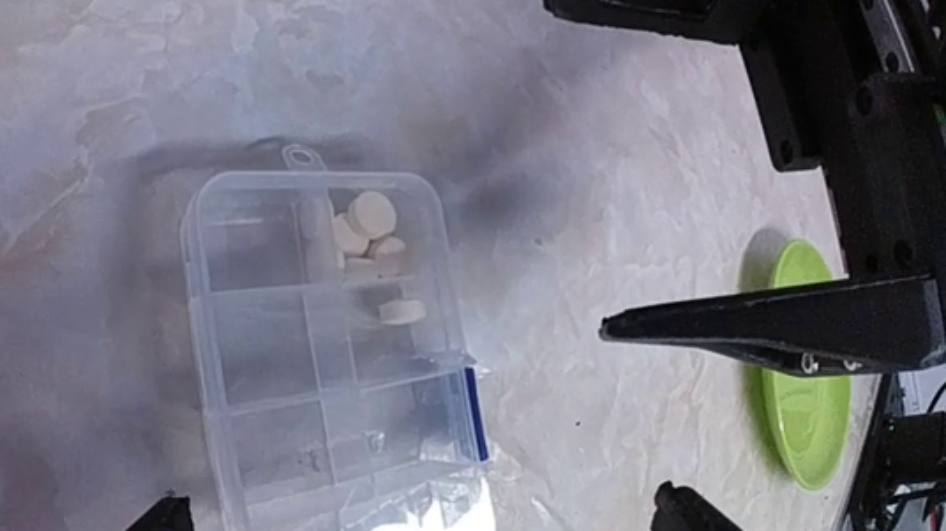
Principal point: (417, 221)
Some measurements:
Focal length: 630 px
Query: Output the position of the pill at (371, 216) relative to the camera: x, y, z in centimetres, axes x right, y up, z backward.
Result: [-1.3, 0.2, -16.6]
